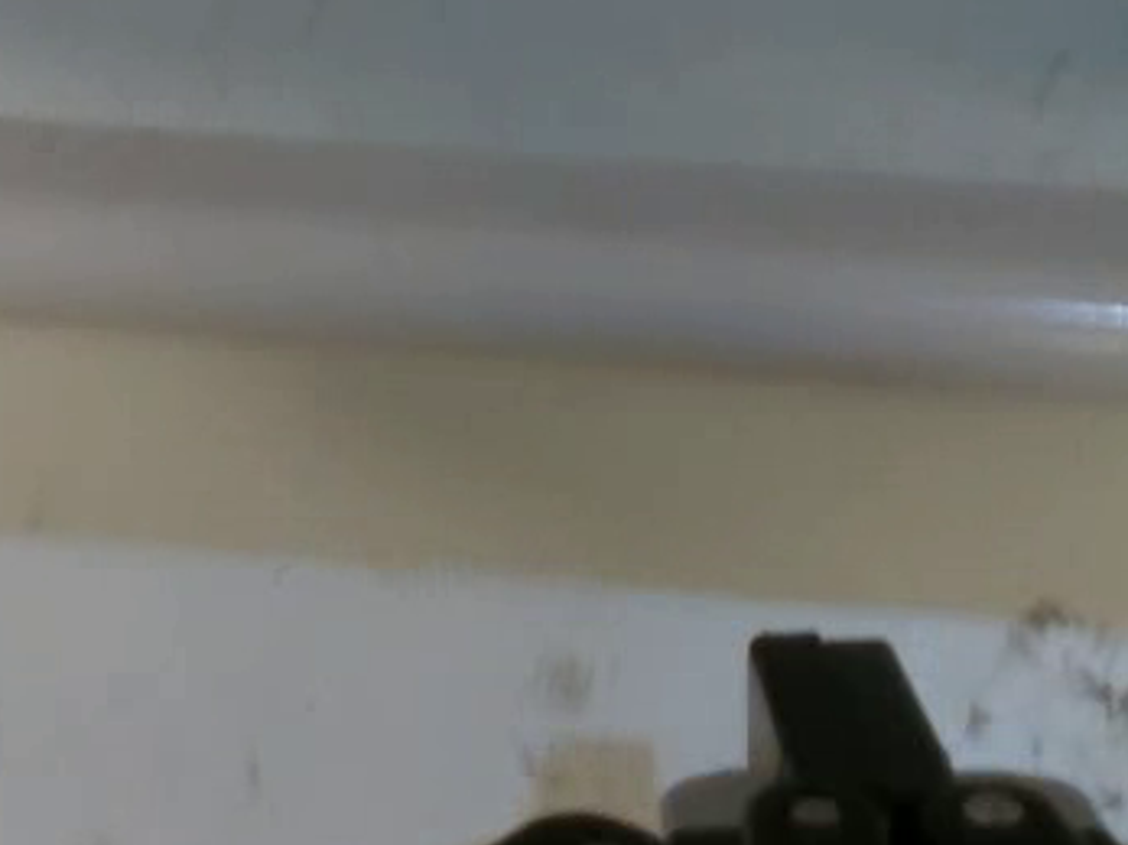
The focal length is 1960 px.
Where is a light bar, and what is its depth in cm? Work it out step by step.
Location: (472, 248)
Endpoints: (467, 347), (481, 156)
Size in the image = √((481 − 467)² + (347 − 156)²) = 192 px
True size ≈ 2.0 cm
Depth = focal length × true size ÷ size in the image = 1960 × 2.0 ÷ 192 = 20.4 cm
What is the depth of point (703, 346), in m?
0.20
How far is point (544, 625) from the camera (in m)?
0.29
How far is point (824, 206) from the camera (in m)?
0.20
